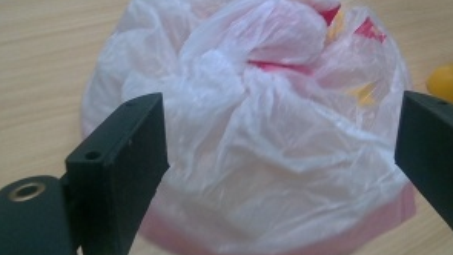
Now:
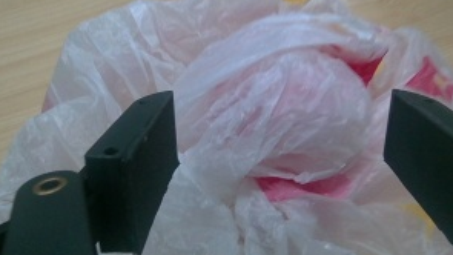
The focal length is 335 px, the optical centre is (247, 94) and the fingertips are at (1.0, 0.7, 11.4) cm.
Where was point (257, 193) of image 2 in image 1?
[256, 68]
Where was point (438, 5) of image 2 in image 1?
[392, 8]
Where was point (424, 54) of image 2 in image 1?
[366, 16]
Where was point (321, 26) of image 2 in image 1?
out of view
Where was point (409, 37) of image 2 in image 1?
[358, 7]
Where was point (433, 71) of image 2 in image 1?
[371, 24]
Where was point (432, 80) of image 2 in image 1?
[370, 29]
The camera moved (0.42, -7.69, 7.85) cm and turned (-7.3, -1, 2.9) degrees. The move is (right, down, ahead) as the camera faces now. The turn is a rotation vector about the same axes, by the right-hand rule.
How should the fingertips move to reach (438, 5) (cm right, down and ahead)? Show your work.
Match in image 1: (392, 8)
Lens distortion: small
Corrected for the turn = (392, 8) rotated by (7.3, 1, -2.9) degrees = (400, -48)
Shift in y = -48 − 5 = -53 px
Pixels from centre = -48 − 94 = -142 px
Depth = (focal length × move down − pixels from centre × move ahead) / shift = (335 × (-7.69) − (-142) × 7.85) / (-53) = (-2576.15 − (-1114.7)) / (-53) = -1461.45 / (-53) = 27.6 cm
Right of the camera ≈ 15.9 cm
Down from the camera ≈ -7.4 cm
From the fingertips = (right, down, depth) − fingertips = (15.9, -7.4, 27.6) − (1.0, 0.7, 11.4) = (14.9, -8.1, 16.2) cm
Is that point where the fingertips would close? no
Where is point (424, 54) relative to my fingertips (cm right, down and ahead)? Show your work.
Match in image 1: (366, 16)
Lens distortion: small
Corrected for the turn = (366, 16) rotated by (7.3, 1, -2.9) degrees = (372, -38)
Shift in y = -38 − 54 = -92 px
Pixels from centre = -38 − 94 = -132 px
Depth = (focal length × move down − pixels from centre × move ahead) / shift = (335 × (-7.69) − (-132) × 7.85) / (-92) = (-2576.15 − (-1036.2)) / (-92) = -1539.95 / (-92) = 16.7 cm
Right of the camera = (x − centre x) × depth / focal length = (424 − 247) × 16.7 / 335 = 8.8 cm
Down from the camera = (y − centre y) × depth / focal length = (54 − 94) × 16.7 / 335 = -2.0 cm
From the fingertips = (right, down, depth) − fingertips = (8.8, -2.0, 16.7) − (1.0, 0.7, 11.4) = (7.8, -2.7, 5.3) cm
Is that point where the fingertips would close? no
